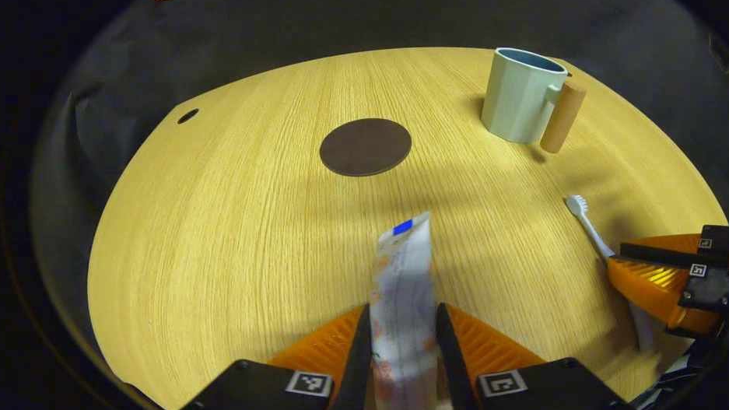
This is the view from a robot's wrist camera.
The camera sees the spot at (551,306) at a depth of 4.8 in.
Between the spot at (357,245) and the spot at (422,280), the one that comes first in depth is the spot at (422,280).
The distance from the camera to the spot at (268,276) is 6.6 in.
Measured point to point, the spot at (244,50) and the spot at (499,320) are 25.8 in apart.
